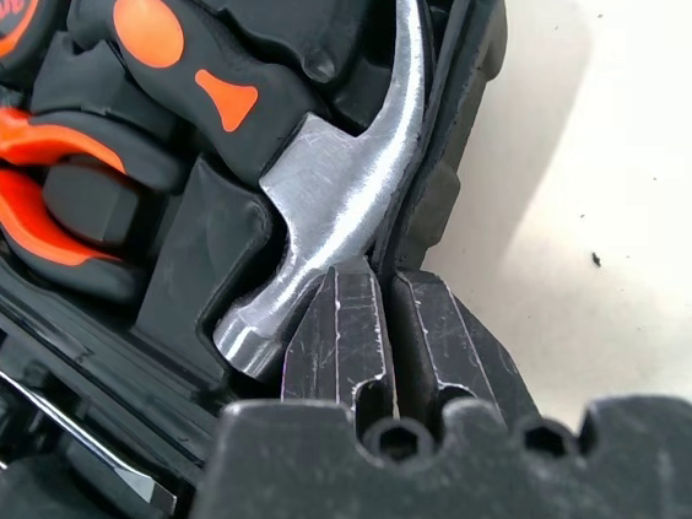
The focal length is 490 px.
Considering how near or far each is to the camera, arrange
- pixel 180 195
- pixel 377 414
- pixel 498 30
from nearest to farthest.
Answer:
pixel 377 414 → pixel 498 30 → pixel 180 195

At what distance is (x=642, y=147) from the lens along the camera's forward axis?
4.69 inches

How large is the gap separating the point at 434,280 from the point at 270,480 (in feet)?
0.181

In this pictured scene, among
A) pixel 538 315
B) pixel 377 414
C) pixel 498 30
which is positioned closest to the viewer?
pixel 377 414

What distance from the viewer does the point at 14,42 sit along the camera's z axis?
0.181 metres

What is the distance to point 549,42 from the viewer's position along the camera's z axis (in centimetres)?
13.3

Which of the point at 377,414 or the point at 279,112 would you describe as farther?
the point at 279,112

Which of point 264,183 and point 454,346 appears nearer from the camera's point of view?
point 454,346

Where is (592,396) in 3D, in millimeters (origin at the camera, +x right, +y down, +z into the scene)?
(58, 32, 113)

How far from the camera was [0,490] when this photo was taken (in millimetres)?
146

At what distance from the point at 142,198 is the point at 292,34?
0.069 meters

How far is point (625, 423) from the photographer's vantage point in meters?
0.048

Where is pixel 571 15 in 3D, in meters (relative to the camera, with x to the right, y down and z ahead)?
(0.061, -0.066, 0.132)

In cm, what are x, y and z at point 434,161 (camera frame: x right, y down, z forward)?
(1.8, -2.0, 10.0)

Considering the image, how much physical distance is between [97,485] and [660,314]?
0.511ft

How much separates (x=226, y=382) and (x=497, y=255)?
3.00 inches

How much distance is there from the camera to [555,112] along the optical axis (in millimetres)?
129

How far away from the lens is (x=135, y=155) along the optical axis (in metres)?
0.144

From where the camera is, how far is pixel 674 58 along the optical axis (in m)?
0.120

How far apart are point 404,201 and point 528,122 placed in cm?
5.4

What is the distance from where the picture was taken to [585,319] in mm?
117

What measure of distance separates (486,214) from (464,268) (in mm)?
16

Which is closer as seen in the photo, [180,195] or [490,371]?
[490,371]
